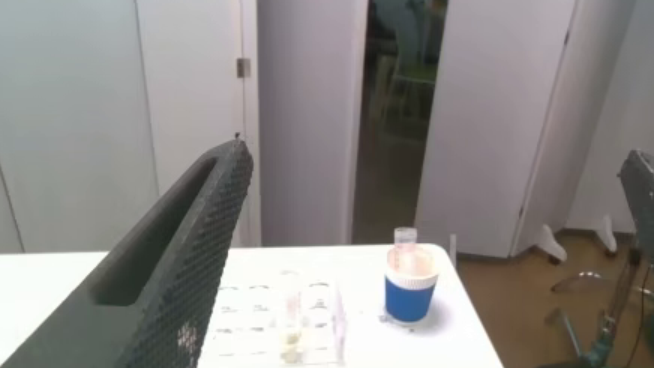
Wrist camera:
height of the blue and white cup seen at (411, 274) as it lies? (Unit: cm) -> Around 8.6cm
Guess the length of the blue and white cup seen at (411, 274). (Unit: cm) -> Around 9.9cm
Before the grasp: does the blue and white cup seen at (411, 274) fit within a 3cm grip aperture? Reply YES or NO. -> NO
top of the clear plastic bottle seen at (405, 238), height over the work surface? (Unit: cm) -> Around 8.8cm
